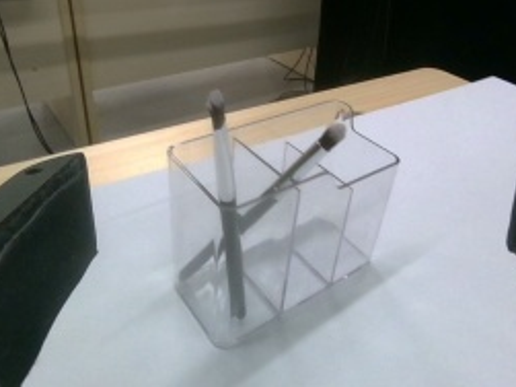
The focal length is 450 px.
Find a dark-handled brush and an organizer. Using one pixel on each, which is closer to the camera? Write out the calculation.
Dark-handled brush: pixel (229, 233), depth: about 20.3 cm
Organizer: pixel (325, 223), depth: about 24.8 cm
Compare the depths: 20.3 < 24.8
Answer: dark-handled brush
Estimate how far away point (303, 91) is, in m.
2.094
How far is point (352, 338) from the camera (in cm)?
25.8
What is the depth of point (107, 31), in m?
1.414
